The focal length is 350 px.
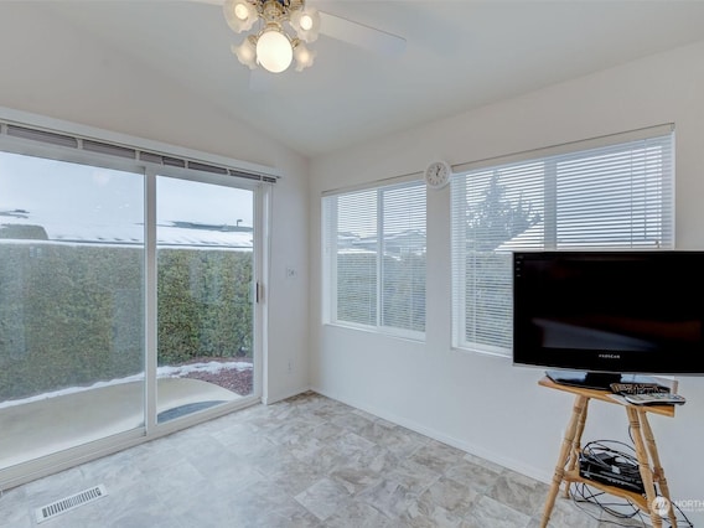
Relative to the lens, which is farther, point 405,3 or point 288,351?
point 288,351

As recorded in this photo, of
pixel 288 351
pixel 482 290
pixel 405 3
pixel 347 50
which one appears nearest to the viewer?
pixel 405 3

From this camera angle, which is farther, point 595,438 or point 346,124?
point 346,124

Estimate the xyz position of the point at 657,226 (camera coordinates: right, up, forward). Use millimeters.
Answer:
(1623, 201, 1867)

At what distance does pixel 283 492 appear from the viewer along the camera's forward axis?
80.8 inches

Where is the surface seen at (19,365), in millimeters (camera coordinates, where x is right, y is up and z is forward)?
(-2108, -639, 2159)

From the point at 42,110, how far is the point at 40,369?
1.66 m

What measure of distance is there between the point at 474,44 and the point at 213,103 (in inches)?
82.1

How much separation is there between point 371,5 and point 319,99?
0.90 m

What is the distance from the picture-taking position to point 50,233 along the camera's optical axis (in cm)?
226

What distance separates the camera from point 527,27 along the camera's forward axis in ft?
5.81

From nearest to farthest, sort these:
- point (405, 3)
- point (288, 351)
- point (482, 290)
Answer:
point (405, 3) → point (482, 290) → point (288, 351)

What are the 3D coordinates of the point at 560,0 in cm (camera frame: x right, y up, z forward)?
(96, 122, 161)

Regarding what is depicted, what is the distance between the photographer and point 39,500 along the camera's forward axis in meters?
1.97

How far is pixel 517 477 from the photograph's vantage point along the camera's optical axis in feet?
7.20

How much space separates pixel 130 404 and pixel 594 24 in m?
3.75

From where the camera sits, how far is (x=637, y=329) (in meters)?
1.70

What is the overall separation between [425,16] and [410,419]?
9.03 ft

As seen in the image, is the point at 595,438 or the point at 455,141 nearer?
the point at 595,438

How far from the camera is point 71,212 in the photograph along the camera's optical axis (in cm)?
234

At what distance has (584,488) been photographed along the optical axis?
203 cm

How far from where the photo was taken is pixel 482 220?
249 cm

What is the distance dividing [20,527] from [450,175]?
3.27 metres
